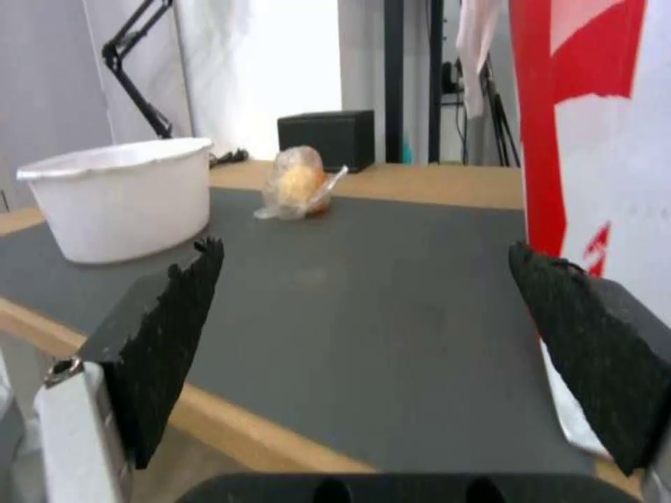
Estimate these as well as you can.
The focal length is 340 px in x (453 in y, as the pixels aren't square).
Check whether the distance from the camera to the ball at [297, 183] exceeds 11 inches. Yep.
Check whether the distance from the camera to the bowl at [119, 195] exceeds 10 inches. Yep.
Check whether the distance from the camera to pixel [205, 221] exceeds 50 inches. Nope.
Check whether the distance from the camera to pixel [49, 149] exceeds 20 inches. Yep.
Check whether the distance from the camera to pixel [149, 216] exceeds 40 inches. Nope.
